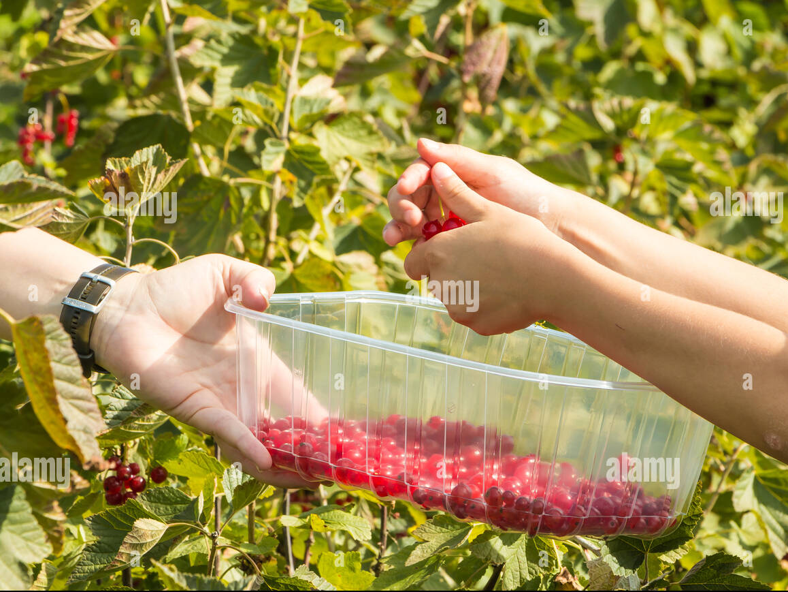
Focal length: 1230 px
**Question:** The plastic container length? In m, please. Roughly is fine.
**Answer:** 0.22 metres

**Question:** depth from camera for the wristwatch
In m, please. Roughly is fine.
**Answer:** 0.60 metres

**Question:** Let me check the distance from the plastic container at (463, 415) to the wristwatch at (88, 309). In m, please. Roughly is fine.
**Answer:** 0.19 metres

